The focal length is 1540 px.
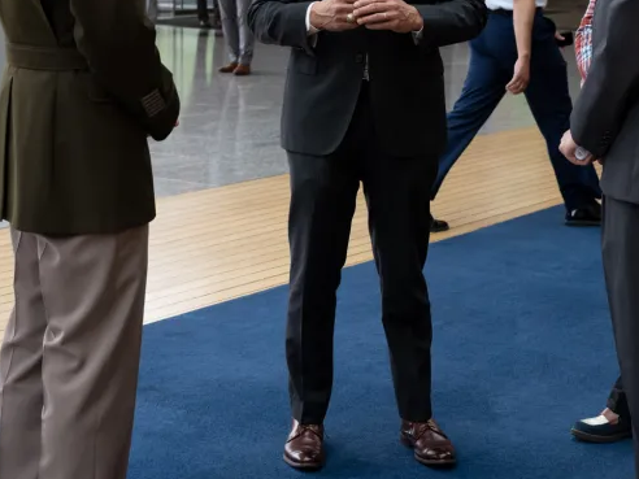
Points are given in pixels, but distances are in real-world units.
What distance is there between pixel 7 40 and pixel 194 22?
56.3 ft

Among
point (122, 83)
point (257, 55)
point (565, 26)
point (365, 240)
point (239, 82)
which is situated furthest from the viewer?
point (565, 26)

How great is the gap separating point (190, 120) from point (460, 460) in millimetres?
6823

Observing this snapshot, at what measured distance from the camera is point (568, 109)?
702 centimetres

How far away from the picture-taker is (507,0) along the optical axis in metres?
6.83

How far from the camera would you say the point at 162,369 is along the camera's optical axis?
4816 mm

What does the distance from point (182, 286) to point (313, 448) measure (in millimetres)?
2071

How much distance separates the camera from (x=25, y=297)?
3083 millimetres

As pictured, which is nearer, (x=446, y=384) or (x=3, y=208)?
(x=3, y=208)

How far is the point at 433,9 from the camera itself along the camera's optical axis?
377cm

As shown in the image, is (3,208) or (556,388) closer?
(3,208)

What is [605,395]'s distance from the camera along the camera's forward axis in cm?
461

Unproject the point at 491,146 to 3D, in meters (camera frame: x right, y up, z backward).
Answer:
(1.10, 0.60, -9.78)

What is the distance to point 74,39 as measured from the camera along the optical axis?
9.37 feet

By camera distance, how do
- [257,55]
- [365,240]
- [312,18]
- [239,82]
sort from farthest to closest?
[257,55] > [239,82] > [365,240] > [312,18]

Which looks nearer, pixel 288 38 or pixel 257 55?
pixel 288 38

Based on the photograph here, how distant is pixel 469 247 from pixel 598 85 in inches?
145

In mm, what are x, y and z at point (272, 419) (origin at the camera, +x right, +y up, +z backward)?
(-131, -501, -4348)

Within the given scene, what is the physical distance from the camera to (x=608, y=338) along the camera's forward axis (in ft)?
17.2

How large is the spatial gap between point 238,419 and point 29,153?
63.3 inches

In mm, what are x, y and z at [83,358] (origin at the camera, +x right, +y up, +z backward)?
(-450, -227, -2987)

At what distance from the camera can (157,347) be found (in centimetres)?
508

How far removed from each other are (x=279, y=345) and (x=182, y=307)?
657 millimetres
